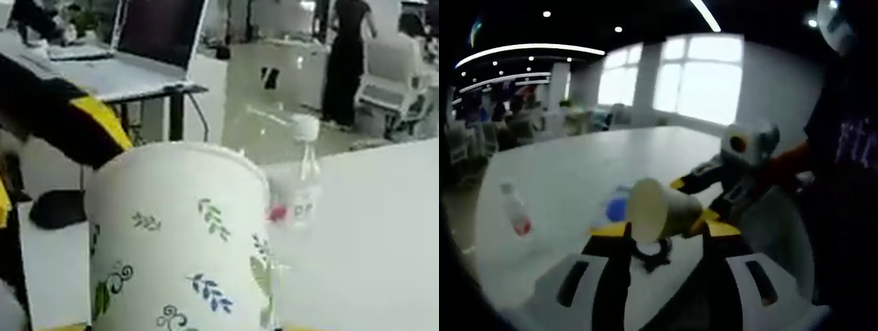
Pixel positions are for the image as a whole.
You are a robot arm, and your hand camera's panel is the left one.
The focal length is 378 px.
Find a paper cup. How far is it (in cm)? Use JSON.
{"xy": [181, 285], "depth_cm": 9.4}
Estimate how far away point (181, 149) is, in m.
0.118
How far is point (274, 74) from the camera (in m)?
5.005
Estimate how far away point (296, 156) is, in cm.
38.3
